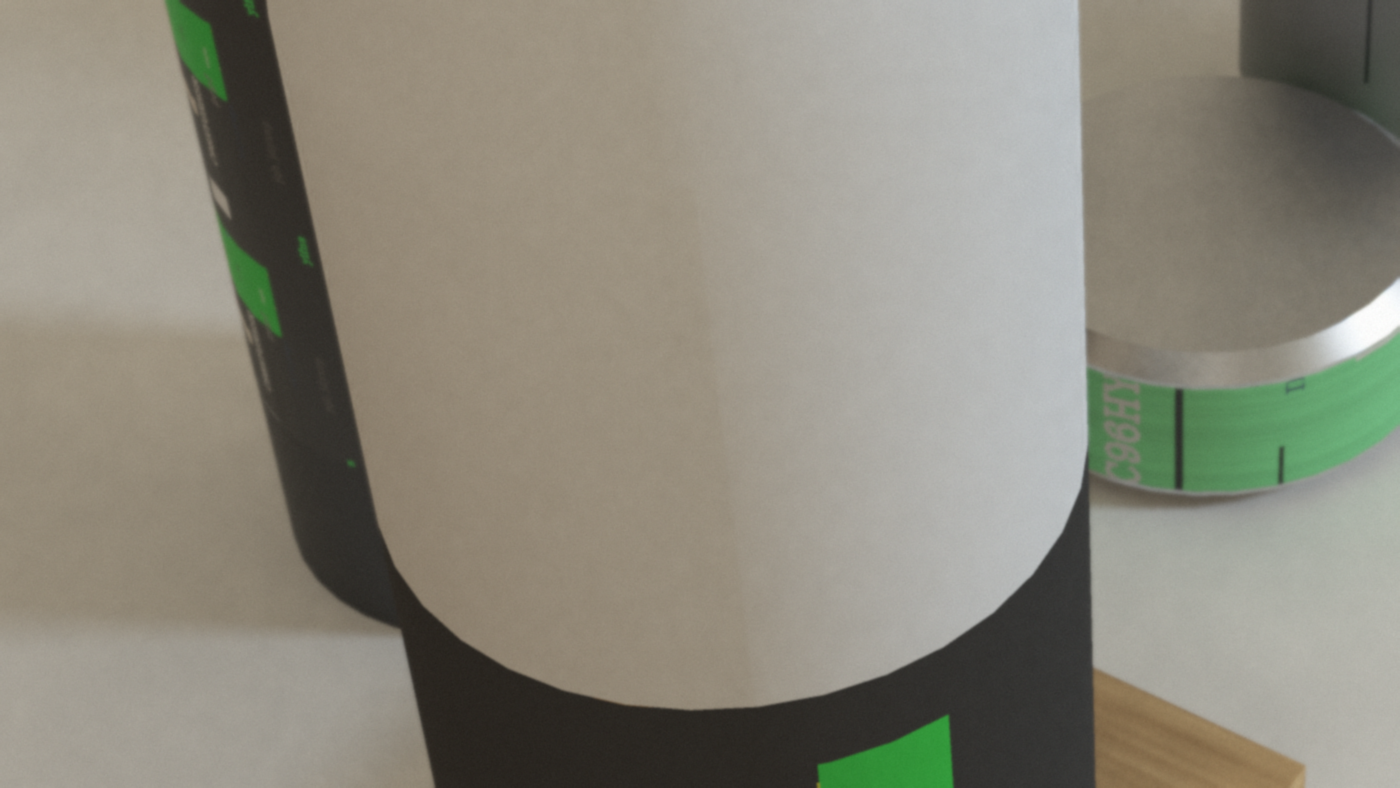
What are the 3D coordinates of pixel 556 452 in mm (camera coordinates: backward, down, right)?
(-382, 6, -15)

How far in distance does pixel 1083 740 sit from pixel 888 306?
10.4cm

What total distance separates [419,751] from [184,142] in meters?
0.182

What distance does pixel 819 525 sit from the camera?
0.388m

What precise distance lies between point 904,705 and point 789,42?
0.095 meters

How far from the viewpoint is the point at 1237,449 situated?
2.056 ft

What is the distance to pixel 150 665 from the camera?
0.633m

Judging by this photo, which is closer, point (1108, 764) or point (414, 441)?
point (414, 441)

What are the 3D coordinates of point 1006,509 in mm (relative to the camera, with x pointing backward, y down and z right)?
(-405, 13, 35)

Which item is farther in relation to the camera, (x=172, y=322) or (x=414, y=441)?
(x=172, y=322)

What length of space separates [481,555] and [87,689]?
0.807 ft

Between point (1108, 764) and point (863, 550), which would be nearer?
point (863, 550)

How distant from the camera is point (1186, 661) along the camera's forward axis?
61.2 cm

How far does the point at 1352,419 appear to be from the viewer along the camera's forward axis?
24.80 inches

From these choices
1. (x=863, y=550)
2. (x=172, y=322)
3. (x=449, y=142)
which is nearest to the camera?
(x=449, y=142)

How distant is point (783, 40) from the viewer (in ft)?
1.152

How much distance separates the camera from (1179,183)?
2.132 feet

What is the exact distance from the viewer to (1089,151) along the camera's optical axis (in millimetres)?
659

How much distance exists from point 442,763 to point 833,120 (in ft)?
0.422

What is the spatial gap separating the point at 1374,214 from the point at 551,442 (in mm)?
294

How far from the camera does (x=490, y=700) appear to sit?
422 millimetres

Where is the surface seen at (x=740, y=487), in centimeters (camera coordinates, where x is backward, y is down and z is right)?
(-38.2, 1.0, 0.4)

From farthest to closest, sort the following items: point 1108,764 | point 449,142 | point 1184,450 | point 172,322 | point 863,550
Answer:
point 172,322 → point 1184,450 → point 1108,764 → point 863,550 → point 449,142
